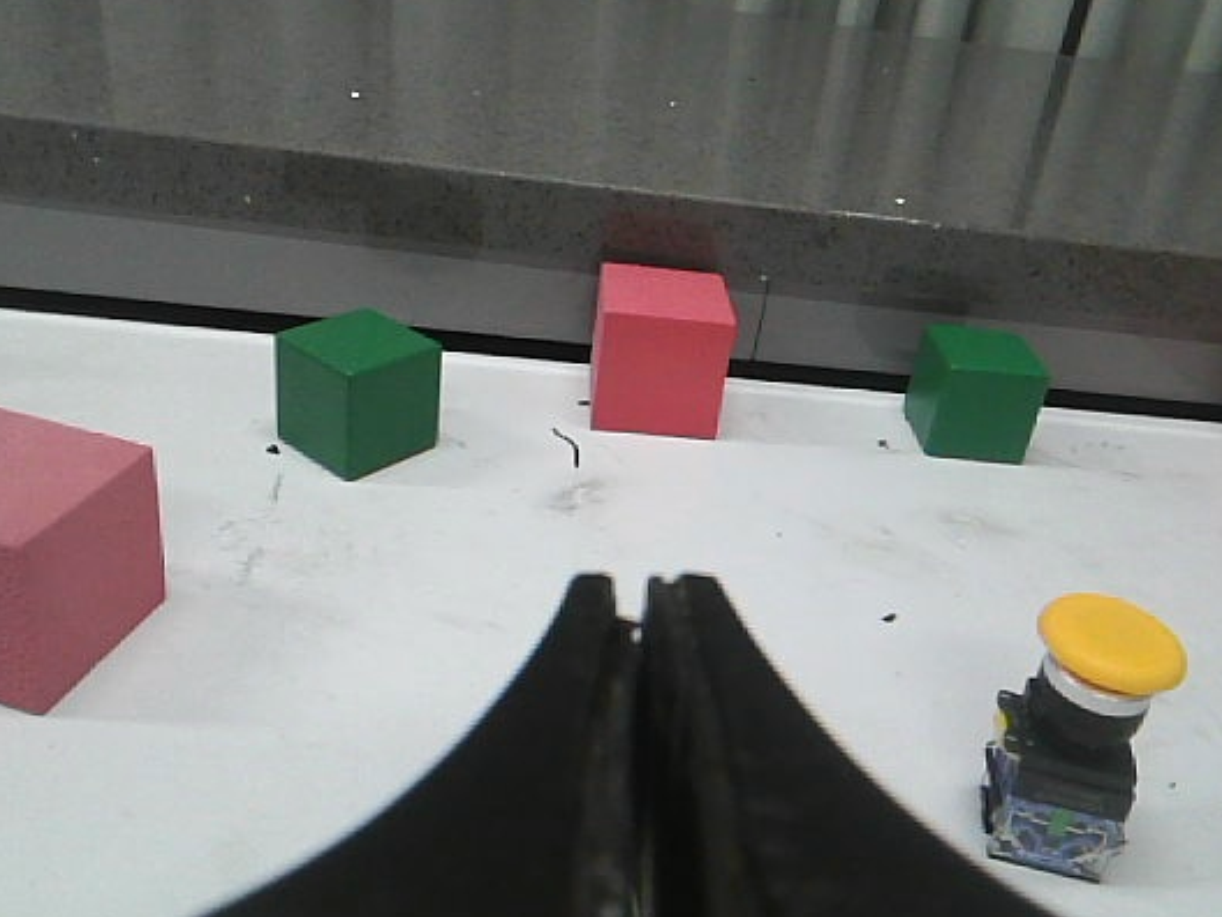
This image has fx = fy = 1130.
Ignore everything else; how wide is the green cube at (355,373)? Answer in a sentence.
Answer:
A gripper closing on the green cube at (355,373) needs an opening of about 6.5 cm.
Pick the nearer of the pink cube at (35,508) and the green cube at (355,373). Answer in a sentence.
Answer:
Checking the pink cube at (35,508) against the green cube at (355,373), the one with less depth is the pink cube.
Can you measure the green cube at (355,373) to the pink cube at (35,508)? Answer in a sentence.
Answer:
The straight-line distance between the green cube at (355,373) and the pink cube at (35,508) is 13.8 cm.
